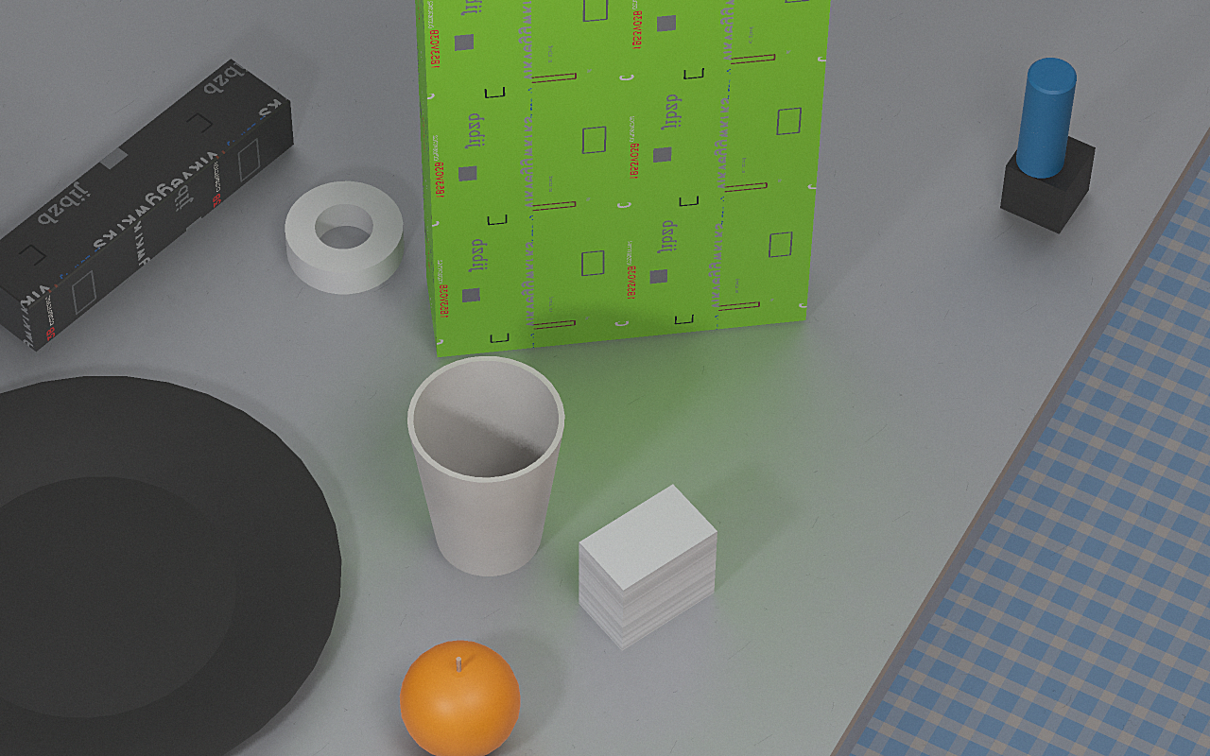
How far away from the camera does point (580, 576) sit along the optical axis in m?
2.109

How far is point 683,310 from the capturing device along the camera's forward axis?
2221mm

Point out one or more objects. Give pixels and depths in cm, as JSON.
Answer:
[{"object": "cup", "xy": [487, 440], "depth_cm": 214.1}]

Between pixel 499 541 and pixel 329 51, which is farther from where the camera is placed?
pixel 329 51

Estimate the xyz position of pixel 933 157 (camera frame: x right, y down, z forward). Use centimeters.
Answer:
(18.4, -12.4, 231.4)

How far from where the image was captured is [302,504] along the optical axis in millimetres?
2146

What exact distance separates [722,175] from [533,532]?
0.209m

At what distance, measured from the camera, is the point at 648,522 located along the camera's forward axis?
2.094 meters

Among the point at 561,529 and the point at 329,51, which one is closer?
the point at 561,529

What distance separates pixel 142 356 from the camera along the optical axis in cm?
222.4

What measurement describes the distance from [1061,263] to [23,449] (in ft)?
1.886

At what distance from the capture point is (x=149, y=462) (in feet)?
7.129

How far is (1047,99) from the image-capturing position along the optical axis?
7.230ft

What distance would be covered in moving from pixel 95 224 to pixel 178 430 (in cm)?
13.2

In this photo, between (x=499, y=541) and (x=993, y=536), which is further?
(x=993, y=536)

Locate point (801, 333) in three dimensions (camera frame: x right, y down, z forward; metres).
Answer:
(0.106, -0.024, 2.238)

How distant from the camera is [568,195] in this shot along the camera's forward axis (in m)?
2.130

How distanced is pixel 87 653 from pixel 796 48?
47.4cm
